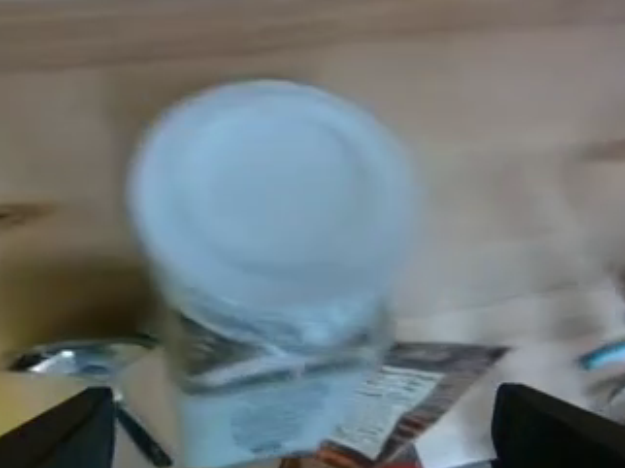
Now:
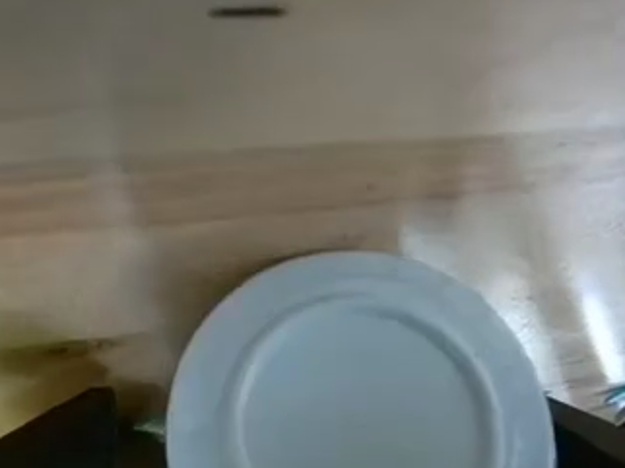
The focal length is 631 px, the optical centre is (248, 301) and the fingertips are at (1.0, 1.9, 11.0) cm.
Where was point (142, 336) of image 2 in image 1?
[84, 201]
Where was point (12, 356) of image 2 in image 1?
out of view
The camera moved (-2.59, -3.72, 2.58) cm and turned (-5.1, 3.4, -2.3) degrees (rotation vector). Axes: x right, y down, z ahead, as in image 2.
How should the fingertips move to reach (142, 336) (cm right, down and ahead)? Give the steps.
Match in image 1: (84, 201)
Lens distortion: small
With the camera's turn undone = (84, 201) rotated by (5.1, -3.4, 2.3) degrees = (45, 133)
Disparity in y = 133 − 336 = -203 px
Pixels from centre = 133 − 301 = -168 px
Depth = (focal length × move down − pixels from centre × move ahead) / disparity = (631 × (-3.72) − (-168) × 2.58) / (-203) = (-2347.32 − (-433.44)) / (-203) = -1913.88 / (-203) = 9.4 cm
Right of the camera = (x − centre x) × depth / focal length = (142 − 248) × 9.4 / 631 = -1.6 cm
Down from the camera = (y − centre y) × depth / focal length = (336 − 301) × 9.4 / 631 = 0.5 cm
From the fingertips = (right, down, depth) − fingertips = (-1.6, 0.5, 9.4) − (1.0, 1.9, 11.0) = (-2.6, -1.4, -1.6) cm
Between the fingers? no
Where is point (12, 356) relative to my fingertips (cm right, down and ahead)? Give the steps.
Match in image 1: out of view, so can't triangulate
Depth ≈ 9.1 cm
Right of the camera = (x − centre x) × depth / focal length = (12 − 248) × 9.1 / 631 = -3.4 cm
Down from the camera = (y − centre y) × depth / focal length = (356 − 301) × 9.1 / 631 = 0.8 cm
From the fingertips = (right, down, depth) − fingertips = (-3.4, 0.8, 9.1) − (1.0, 1.9, 11.0) = (-4.4, -1.1, -1.9) cm
Between the fingers? maybe
